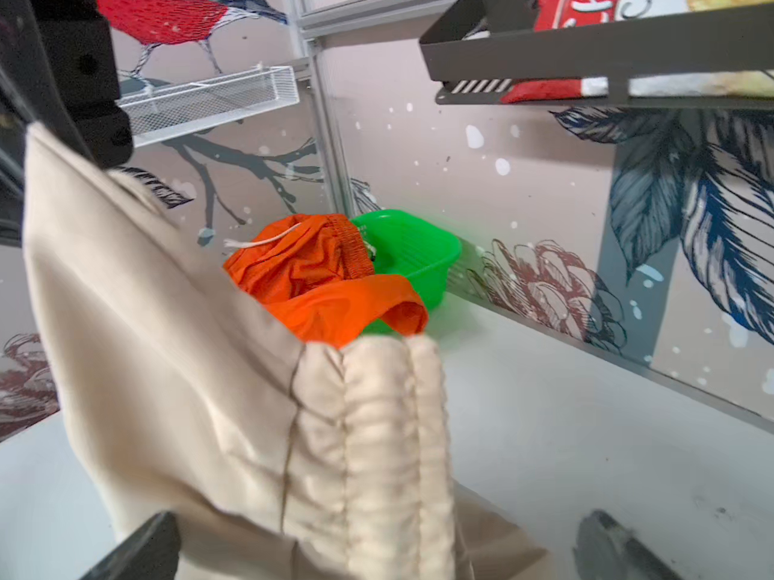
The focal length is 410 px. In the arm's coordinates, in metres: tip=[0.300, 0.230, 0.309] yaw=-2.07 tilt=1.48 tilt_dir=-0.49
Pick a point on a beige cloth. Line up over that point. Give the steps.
Beige cloth: at (283, 439)
Spot straight below the gripper: (376, 533)
Error right in the image ≈ -0.020 m
Error up in the image ≈ 0.011 m
Image right, in the arm's axes = (cos(yaw), sin(yaw)) = (cos(-2.07), sin(-2.07)) = (-0.479, -0.878)
Image up, in the arm's axes = (-sin(yaw), cos(yaw)) = (0.878, -0.479)
Move = error right × image right + error up × image up = -0.020 × (-0.479, -0.878) + 0.011 × (0.878, -0.479) = (0.019, 0.012) m
New position = tip + move = (0.300, 0.230) + (0.019, 0.012) = (0.319, 0.242) m
Length of the move = √(0.019² + 0.012²) = 0.022 m
Already lined up (within 0.02 m)? 0.022 ≥ 0.02, so no
